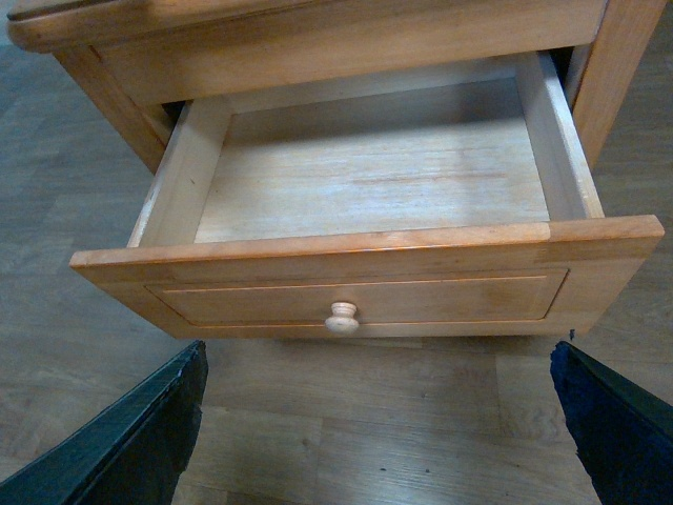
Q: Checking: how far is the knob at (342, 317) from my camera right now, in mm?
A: About 301 mm.
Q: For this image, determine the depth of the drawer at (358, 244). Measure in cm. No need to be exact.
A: It's roughly 25 cm from the lens.
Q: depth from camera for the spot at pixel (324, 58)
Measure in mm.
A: Maybe 316 mm.
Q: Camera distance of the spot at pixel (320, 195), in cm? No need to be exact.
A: It's roughly 42 cm from the lens.
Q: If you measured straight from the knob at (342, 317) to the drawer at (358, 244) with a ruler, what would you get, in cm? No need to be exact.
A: I'd say 8 cm.
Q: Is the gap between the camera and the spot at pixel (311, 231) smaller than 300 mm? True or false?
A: false
